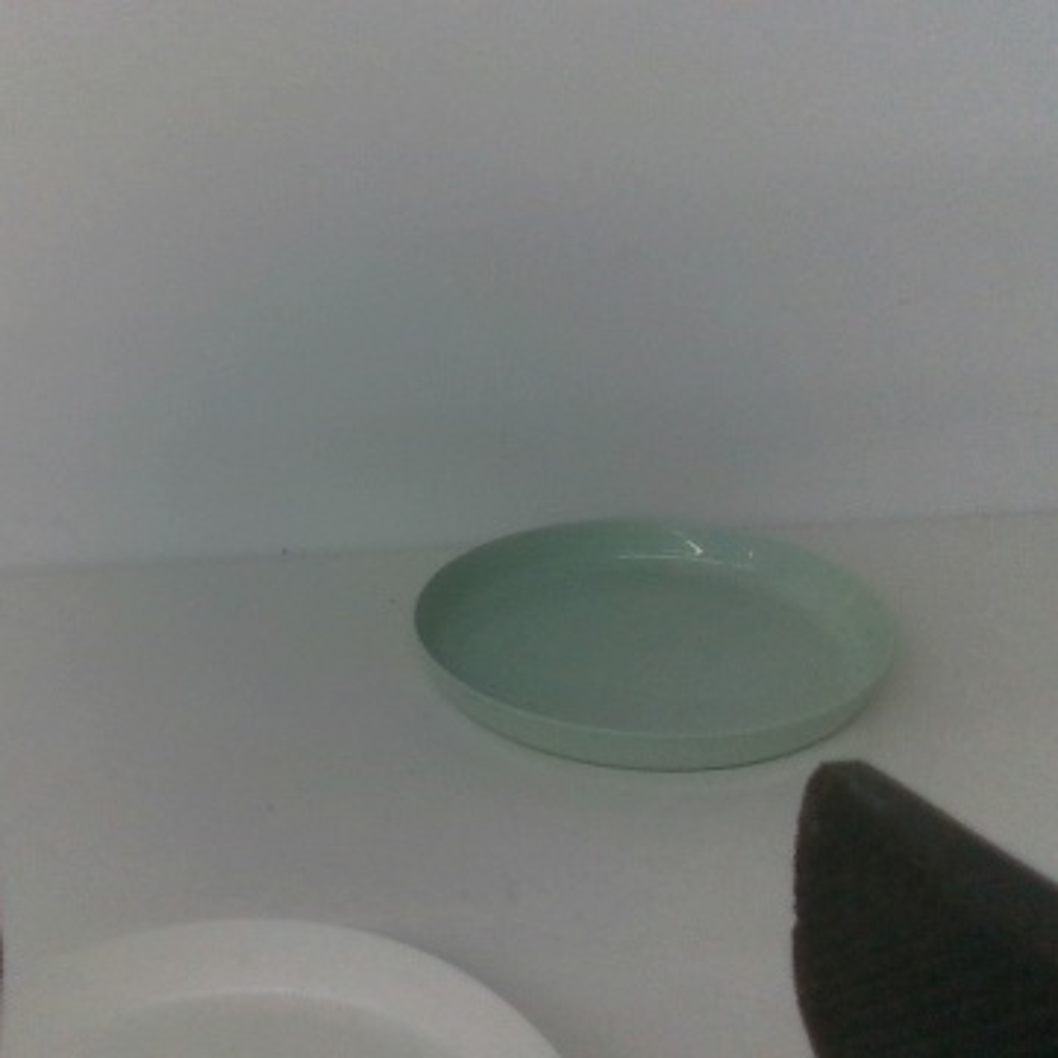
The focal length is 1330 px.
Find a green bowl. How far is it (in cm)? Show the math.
Position in the image: (653, 639)
Endpoints: (424, 646), (894, 646)
Span in pixels = 894 − 424 = 470 px
Real span ≈ 18.2 cm
Distance from the camera = focal length × real span / span in pixels = 1330 × 18.2 / 470 = 51.5 cm
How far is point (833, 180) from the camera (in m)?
0.586
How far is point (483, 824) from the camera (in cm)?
44.5
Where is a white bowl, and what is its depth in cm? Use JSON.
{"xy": [265, 1009], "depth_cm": 36.3}
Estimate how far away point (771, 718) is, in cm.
49.3
